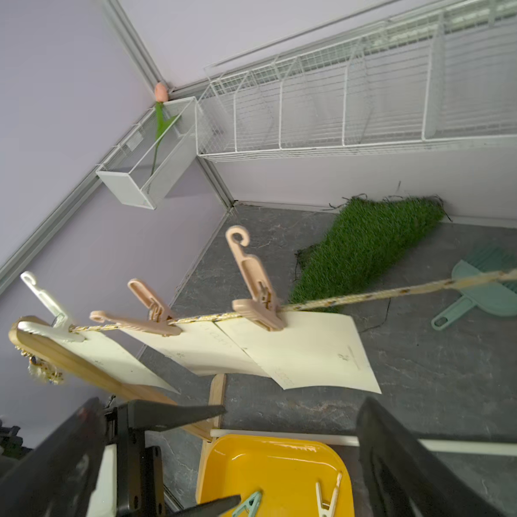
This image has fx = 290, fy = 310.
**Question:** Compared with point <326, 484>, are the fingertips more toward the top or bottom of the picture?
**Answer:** The fingertips are nearer the top of the picture than point <326, 484>.

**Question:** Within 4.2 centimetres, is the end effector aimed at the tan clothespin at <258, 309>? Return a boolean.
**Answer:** True

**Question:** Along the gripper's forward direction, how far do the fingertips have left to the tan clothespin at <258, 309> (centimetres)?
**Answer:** 8.0 centimetres along the approach axis.

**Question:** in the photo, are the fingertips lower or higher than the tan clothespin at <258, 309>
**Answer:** The fingertips are lower in the photo.

